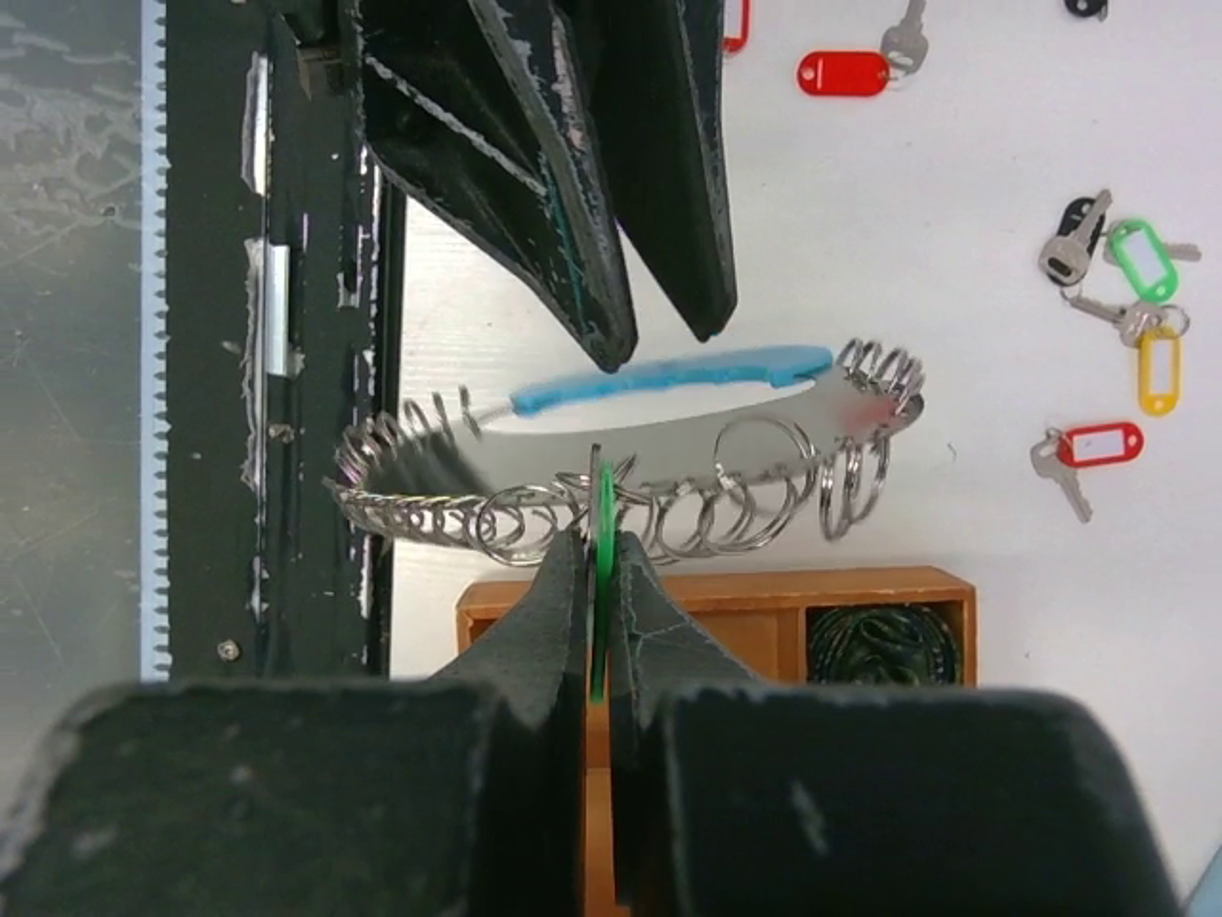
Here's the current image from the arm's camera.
Judging by eye, the red-tagged key at (825, 71) is 39 cm from the camera.
The length of the thin green plastic key tag at (1135, 243) is about 5 cm.
Judging by eye, the red tag at (739, 27) is 39 cm from the camera.
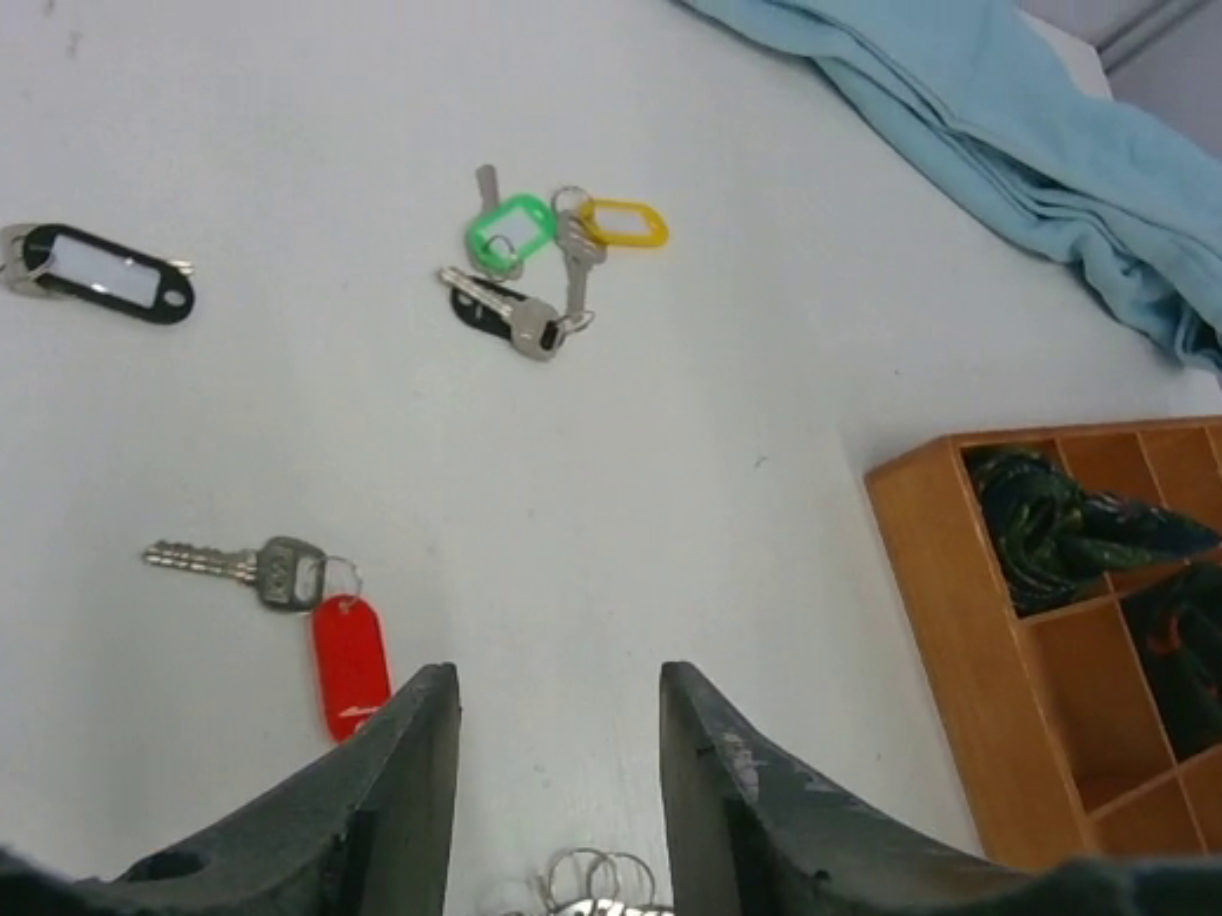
Judging by eye, the oblong green plastic key tag at (516, 229) is 37 cm from the camera.
Judging by eye, the red-tagged key at (344, 625) is 28 cm from the camera.
